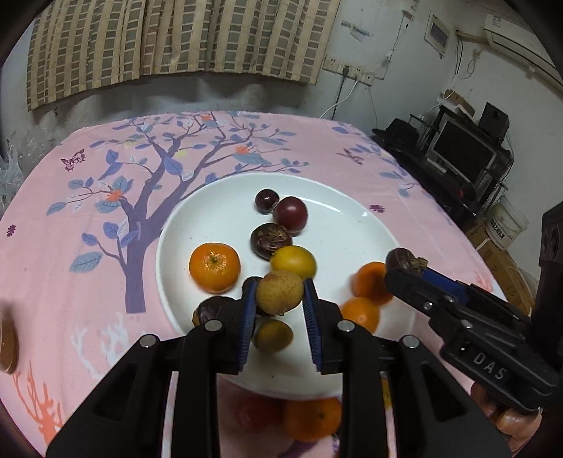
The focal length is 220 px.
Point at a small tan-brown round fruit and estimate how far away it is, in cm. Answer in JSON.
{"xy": [279, 291], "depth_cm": 10.8}
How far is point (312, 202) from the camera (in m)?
0.28
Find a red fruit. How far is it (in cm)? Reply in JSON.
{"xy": [257, 412], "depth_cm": 10.3}
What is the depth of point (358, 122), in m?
1.10
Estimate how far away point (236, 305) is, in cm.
9.5
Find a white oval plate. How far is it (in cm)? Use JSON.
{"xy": [355, 233], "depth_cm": 26.6}
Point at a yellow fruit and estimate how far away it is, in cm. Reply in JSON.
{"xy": [293, 261], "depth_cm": 17.6}
